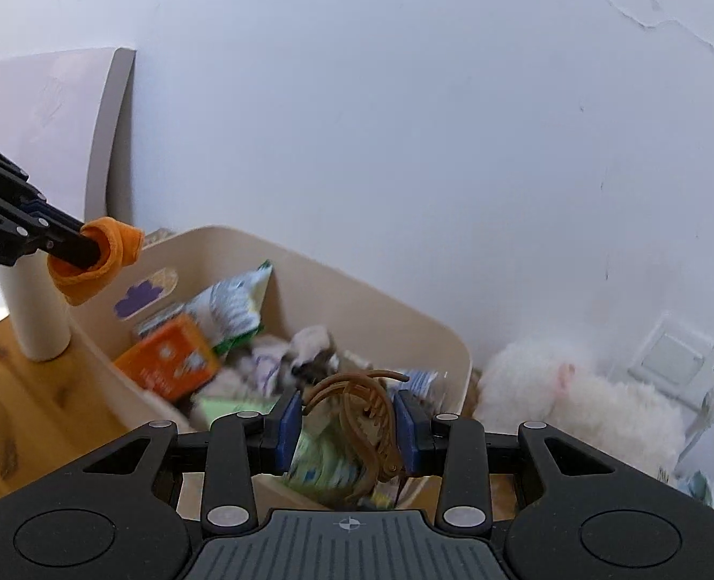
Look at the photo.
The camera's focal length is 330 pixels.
Tell me the distance between the camera and the surface at <571, 291>. In centimetres, please. A rough figure will do.
Answer:
~35 centimetres
depth of the surface at <413, 456>
In centimetres, please. A rough figure will do.
Answer:
~9 centimetres
Quick one: depth of the surface at <86, 95> in centimetres? A rough figure will do.
Answer:
~36 centimetres
How much is the distance from the surface at <571, 291> to the surface at <413, 456> in centimetres? A rough figure will do.
Answer:
~35 centimetres
